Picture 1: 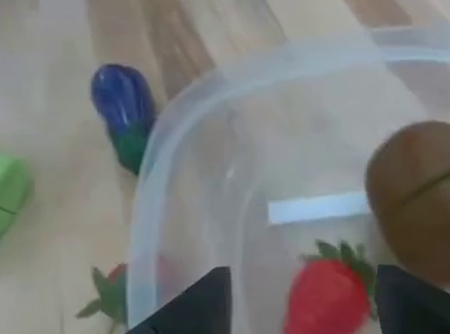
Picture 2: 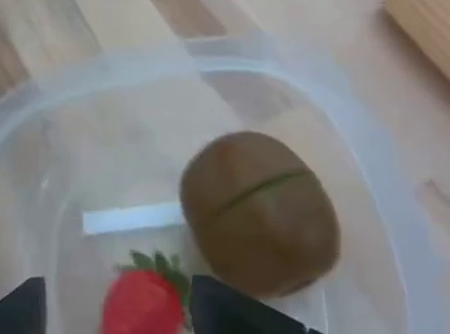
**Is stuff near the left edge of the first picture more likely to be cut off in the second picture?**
yes

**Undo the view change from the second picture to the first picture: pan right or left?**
right

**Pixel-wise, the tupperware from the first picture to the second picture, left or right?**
left

